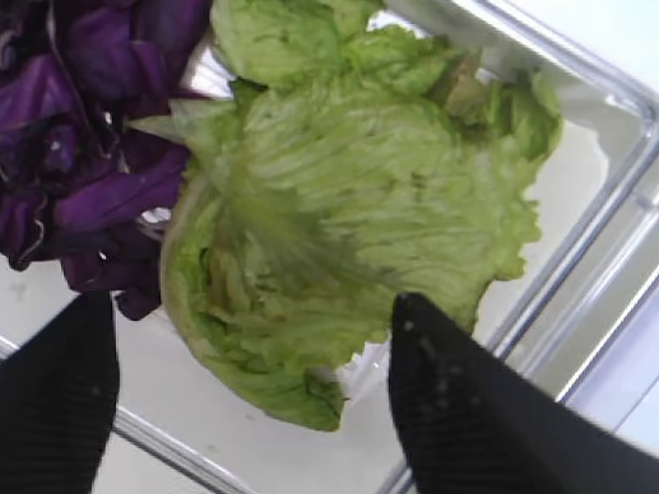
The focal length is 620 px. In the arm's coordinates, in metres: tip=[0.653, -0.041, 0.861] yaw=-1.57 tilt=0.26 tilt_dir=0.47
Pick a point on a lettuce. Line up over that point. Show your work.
Lettuce: pixel (353, 214)
Where the gripper would land: (271, 274)
Offset right in the image ≈ 0.020 m
Offset up in the image ≈ 0.017 m
Image right, in the arm's axes = (cos(yaw), sin(yaw)) = (cos(-1.57), sin(-1.57)) = (0.001, -1.000)
Image up, in the arm's axes = (-sin(yaw), cos(yaw)) = (1.000, 0.001)
Move = offset right × image right + offset up × image up = 0.020 × (0.001, -1.000) + 0.017 × (1.000, 0.001) = (0.017, -0.020) m
Goal = tip + move = (0.653, -0.041) + (0.017, -0.020) = (0.670, -0.061) m
Distance to move = √(0.017² + (-0.020)²) = 0.026 m
Lined up before moving (within 0.02 m)? 0.026 ≥ 0.02, so no
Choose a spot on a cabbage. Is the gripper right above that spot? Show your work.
Cabbage: pixel (22, 74)
Where the gripper would land: (271, 274)
Offset right in the image ≈ -0.072 m
Offset up in the image ≈ 0.050 m
Image right, in the arm's axes = (cos(yaw), sin(yaw)) = (cos(-1.57), sin(-1.57)) = (0.001, -1.000)
Image up, in the arm's axes = (-sin(yaw), cos(yaw)) = (1.000, 0.001)
Move = offset right × image right + offset up × image up = -0.072 × (0.001, -1.000) + 0.050 × (1.000, 0.001) = (0.050, 0.072) m
Goal = tip + move = (0.653, -0.041) + (0.050, 0.072) = (0.703, 0.031) m
Distance to move = √(0.050² + 0.072²) = 0.088 m
Lined up (within 0.02 m)? 0.088 ≥ 0.02, so no
